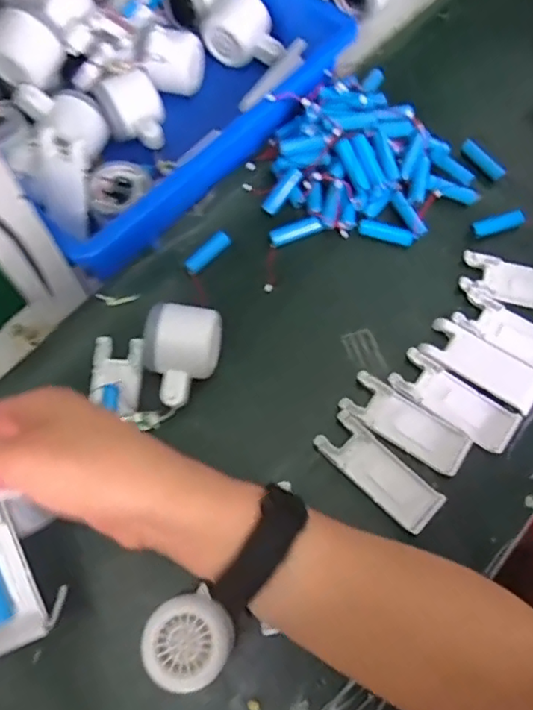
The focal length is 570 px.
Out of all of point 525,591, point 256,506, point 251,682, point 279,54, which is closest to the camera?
point 256,506

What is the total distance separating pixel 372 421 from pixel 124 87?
39.6 centimetres

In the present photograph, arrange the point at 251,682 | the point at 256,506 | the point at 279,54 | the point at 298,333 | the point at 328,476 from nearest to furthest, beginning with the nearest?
the point at 256,506, the point at 251,682, the point at 328,476, the point at 298,333, the point at 279,54

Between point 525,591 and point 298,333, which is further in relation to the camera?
point 525,591

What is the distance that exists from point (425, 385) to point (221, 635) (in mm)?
256

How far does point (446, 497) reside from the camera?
45.4 centimetres

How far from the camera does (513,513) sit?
0.455m

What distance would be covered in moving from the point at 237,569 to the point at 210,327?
21.8cm

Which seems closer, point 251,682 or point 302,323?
point 251,682

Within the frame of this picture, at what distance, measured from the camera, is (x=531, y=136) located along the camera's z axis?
0.595 m

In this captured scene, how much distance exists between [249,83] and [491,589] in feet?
1.811

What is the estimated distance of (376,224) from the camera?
54.7 centimetres

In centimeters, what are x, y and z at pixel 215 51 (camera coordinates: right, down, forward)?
(-5.5, -32.9, 61.9)

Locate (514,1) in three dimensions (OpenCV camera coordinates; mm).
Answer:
(299, -427, 689)

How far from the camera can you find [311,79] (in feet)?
1.978

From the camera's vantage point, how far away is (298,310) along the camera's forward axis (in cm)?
52.0

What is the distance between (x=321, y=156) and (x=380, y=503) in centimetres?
32.0

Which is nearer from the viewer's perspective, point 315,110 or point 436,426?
point 436,426

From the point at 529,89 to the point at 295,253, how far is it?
0.315 metres

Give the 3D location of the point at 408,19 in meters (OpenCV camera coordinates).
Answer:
(0.162, -0.383, 0.651)

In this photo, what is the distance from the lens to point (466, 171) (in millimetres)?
557

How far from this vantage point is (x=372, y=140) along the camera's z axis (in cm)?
54.3

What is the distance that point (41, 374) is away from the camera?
0.484 metres
